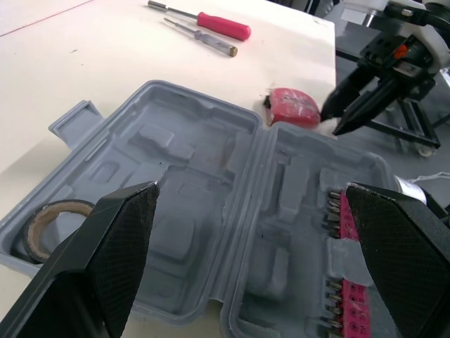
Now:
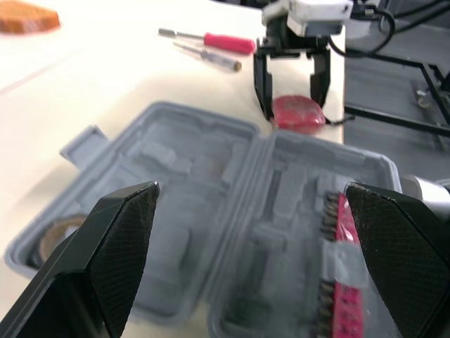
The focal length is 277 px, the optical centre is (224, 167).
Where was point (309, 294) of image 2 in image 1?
[316, 290]
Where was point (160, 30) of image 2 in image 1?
[150, 2]
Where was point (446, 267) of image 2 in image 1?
on the gripper
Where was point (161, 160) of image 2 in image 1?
[160, 144]
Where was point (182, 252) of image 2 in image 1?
[188, 245]
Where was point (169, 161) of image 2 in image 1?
[168, 146]
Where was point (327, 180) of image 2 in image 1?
[328, 177]
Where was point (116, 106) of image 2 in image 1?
[105, 81]
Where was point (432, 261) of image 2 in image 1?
on the gripper
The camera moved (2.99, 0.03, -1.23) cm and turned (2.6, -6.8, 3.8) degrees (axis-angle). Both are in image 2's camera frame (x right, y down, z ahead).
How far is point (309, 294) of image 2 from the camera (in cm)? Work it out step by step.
Match in image 1: (316, 290)
Lens distortion: small
With the camera's turn undone = (316, 290) rotated by (-2.6, 6.8, -3.8) degrees = (366, 304)
Shift in x = 366 - 309 = 57 px
Pixels from centre = 366 - 224 = 142 px
Depth = (focal length * move right - pixels from centre * move ahead) / shift = (277 * 2.99 - 142 * (-1.23)) / 57 = (828.23 - (-174.66)) / 57 = 1002.89 / 57 = 17.6 cm
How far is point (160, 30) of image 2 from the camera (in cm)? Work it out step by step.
Match in image 1: (150, 2)
Lens distortion: small
With the camera's turn undone = (150, 2) rotated by (-2.6, 6.8, -3.8) degrees = (176, 26)
Shift in x = 176 - 160 = 16 px
Pixels from centre = 176 - 224 = -48 px
Depth = (focal length * move right - pixels from centre * move ahead) / shift = (277 * 2.99 - (-48) * (-1.23)) / 16 = (828.23 - 59.04) / 16 = 769.19 / 16 = 48.1 cm
